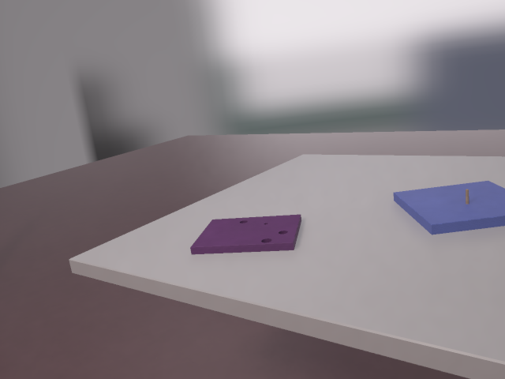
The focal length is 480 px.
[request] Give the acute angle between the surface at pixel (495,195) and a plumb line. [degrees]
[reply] 90
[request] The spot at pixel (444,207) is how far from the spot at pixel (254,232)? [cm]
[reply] 34.0
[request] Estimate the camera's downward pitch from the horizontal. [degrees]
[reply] 15
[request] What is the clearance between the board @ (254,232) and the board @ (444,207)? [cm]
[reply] 19.6
